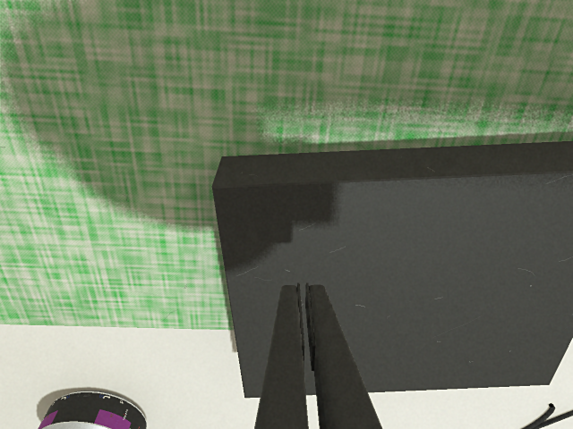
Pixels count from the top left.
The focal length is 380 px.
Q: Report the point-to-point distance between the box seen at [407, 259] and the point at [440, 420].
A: 9.4 inches
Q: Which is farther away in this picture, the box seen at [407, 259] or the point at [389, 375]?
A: The point at [389, 375]
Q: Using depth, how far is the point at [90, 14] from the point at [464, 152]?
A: 8.0 inches
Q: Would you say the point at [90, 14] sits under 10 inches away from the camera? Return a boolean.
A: True
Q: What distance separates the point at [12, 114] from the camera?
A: 8.1 inches
